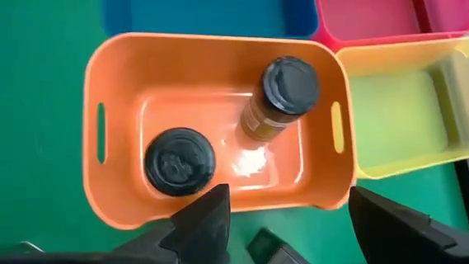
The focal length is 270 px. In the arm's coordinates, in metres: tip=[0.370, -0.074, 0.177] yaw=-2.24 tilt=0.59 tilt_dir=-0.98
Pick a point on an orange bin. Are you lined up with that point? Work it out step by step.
Orange bin: pixel (111, 190)
Going straight down, the gripper lands at: (245, 200)
Gap right in the image ≈ -0.108 m
Gap up in the image ≈ 0.006 m
Image right, in the arm's axes = (cos(yaw), sin(yaw)) = (cos(-2.24), sin(-2.24)) = (-0.620, -0.784)
Image up, in the arm's axes = (-sin(yaw), cos(yaw)) = (0.784, -0.620)
Move = gap right · image right + gap up · image up = -0.108 · (-0.620, -0.784) + 0.006 · (0.784, -0.620) = (0.072, 0.081) m
Goal = tip + move = (0.370, -0.074) + (0.072, 0.081) = (0.442, 0.007) m
Length of the move = √(0.072² + 0.081²) = 0.108 m
Lined up (within 0.02 m)? 0.108 ≥ 0.02, so no
